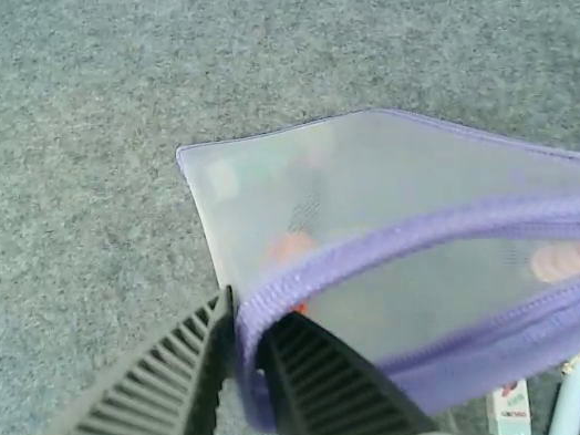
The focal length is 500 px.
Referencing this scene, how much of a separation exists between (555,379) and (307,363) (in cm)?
22.0

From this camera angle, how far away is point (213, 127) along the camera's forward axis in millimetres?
312

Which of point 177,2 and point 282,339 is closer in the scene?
point 282,339

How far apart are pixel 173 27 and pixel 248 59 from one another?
0.187 feet

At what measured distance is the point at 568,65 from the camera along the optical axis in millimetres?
318

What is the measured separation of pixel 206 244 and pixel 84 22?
0.586ft

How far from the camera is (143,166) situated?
30.5 cm

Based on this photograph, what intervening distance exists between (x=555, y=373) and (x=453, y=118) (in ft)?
0.503

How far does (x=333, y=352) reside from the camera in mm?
103

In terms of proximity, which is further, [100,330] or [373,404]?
[100,330]

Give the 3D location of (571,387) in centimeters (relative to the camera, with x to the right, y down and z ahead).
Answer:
(14.3, 8.7, 25.9)

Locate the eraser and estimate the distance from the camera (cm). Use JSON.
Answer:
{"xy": [509, 410], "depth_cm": 24.9}

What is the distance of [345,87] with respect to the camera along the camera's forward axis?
318mm

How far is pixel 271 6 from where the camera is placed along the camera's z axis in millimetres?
337

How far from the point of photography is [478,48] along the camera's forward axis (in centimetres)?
32.4

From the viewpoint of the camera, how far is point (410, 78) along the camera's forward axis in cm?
31.9

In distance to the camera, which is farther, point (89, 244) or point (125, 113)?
point (125, 113)

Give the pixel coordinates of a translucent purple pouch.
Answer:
(400,211)

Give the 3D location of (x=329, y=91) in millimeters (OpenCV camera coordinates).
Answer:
(25, -80, 318)
